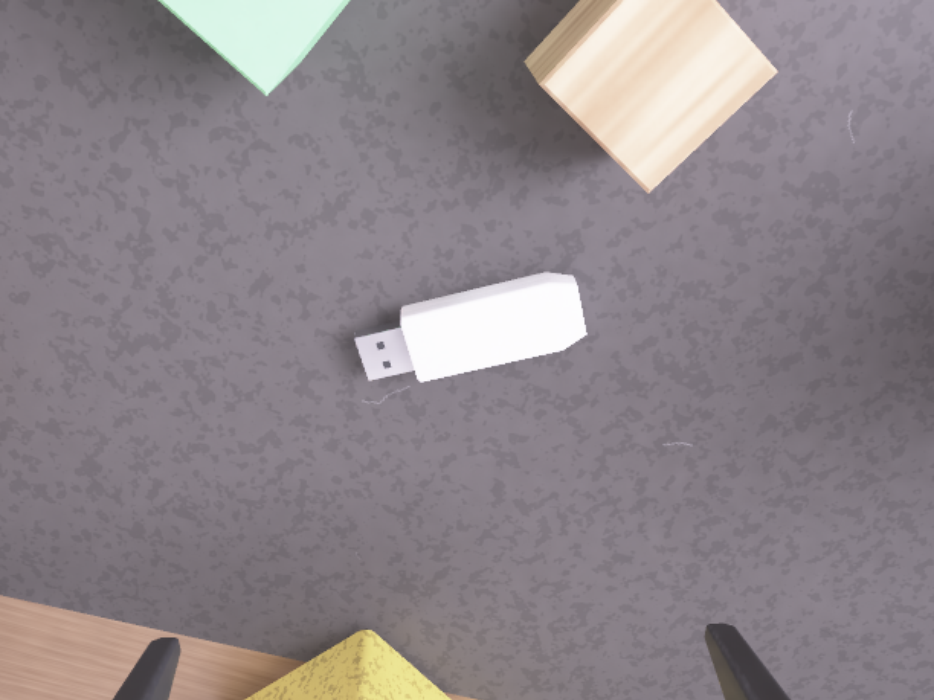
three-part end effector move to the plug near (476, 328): Right: 0.009 m; up: 0.043 m; forward: 0.054 m.
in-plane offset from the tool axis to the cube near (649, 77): Right: 0.035 m; up: 0.101 m.
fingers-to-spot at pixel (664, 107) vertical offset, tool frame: Up: 0.096 m.
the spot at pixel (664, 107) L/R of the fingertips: Right.
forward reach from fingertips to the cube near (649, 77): 0.031 m.
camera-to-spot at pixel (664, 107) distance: 0.145 m.
